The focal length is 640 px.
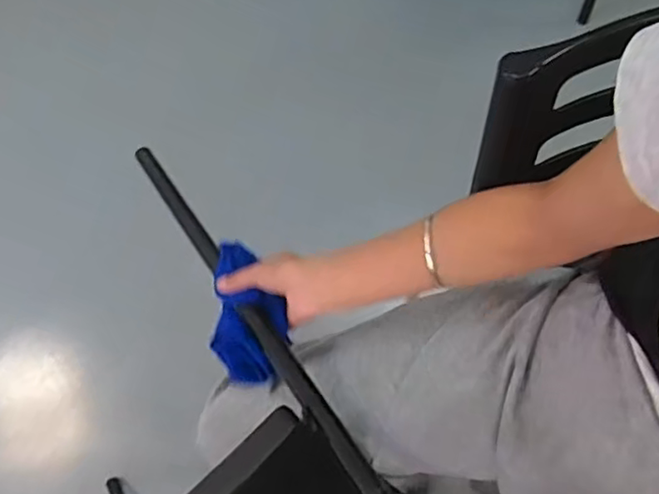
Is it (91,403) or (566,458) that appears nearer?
(566,458)

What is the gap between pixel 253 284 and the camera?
2.074 ft

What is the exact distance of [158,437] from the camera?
1124 millimetres

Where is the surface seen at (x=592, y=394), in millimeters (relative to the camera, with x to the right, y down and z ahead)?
(203, 114, 481)

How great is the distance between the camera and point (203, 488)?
0.560 metres

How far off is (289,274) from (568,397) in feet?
0.877

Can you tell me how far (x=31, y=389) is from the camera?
1.148 meters

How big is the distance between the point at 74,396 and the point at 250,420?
2.091 ft

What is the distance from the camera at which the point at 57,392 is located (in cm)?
116.6

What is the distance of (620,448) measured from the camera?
0.451 metres

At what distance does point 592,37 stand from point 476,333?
0.891 ft

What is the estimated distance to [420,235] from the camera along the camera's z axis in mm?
529

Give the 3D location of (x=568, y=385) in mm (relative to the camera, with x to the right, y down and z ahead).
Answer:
(192, 111, 501)

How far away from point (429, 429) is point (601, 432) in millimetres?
167

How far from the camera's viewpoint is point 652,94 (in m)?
0.258

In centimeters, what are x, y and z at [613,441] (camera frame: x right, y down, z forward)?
(20.8, 14.2, 45.5)

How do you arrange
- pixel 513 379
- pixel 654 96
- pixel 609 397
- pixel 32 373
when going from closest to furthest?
pixel 654 96 → pixel 609 397 → pixel 513 379 → pixel 32 373

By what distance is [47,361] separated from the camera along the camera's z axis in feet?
3.966

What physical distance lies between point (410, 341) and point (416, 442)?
0.308 feet

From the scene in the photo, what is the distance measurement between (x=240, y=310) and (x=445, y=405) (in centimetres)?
22.2

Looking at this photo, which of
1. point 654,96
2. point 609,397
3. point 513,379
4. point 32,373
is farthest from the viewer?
point 32,373

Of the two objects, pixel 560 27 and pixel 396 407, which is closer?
pixel 396 407

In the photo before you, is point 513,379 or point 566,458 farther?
point 513,379
